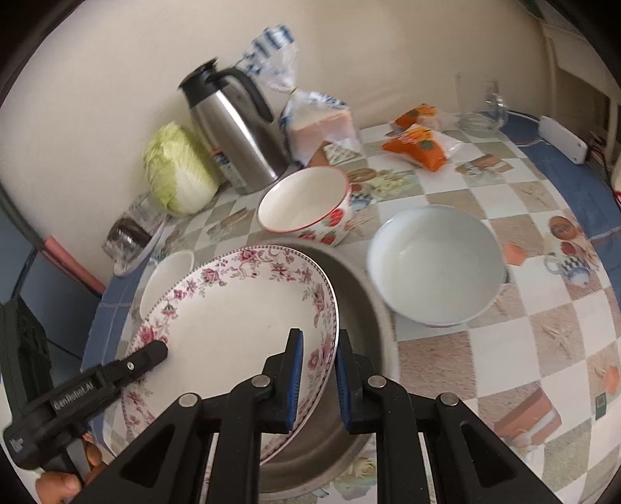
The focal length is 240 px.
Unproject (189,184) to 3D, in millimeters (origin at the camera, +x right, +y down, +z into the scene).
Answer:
(-254, -181, 414)

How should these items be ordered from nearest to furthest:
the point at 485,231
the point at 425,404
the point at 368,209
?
the point at 425,404 < the point at 485,231 < the point at 368,209

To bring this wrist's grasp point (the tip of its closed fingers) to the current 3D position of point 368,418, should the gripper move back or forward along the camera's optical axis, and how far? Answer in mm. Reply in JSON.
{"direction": "back", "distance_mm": 66}

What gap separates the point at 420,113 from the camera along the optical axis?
1.088 feet

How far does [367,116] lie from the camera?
1.391ft

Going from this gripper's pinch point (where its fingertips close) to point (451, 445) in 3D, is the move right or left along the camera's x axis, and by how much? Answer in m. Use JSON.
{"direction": "right", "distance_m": 0.036}

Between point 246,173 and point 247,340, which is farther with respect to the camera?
point 246,173

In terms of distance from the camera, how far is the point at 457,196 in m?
0.255

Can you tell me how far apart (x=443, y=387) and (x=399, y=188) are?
25.4cm

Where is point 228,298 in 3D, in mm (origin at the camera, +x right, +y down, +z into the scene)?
(-76, 22, 198)

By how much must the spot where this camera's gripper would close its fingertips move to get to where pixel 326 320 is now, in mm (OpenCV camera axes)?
(6, -8, 10)

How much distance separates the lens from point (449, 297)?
0.615 ft

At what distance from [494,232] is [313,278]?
216 mm

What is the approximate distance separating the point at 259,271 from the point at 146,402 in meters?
0.152

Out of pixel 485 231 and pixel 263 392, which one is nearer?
pixel 263 392

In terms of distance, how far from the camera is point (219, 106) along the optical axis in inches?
12.27

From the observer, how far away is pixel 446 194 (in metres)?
0.264

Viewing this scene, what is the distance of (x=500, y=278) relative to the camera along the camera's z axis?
5.45 inches

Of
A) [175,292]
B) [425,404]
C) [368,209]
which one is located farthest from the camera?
[368,209]

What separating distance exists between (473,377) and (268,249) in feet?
0.672

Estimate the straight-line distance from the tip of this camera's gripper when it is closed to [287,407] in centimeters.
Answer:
6.3

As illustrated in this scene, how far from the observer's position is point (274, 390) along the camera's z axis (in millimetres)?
74

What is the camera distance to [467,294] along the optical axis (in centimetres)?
17.5

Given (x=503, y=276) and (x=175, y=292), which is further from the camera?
(x=175, y=292)

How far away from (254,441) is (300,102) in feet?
1.339

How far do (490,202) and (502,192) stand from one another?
0.031 meters

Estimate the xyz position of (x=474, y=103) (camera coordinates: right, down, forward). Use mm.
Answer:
(284, -303, 271)
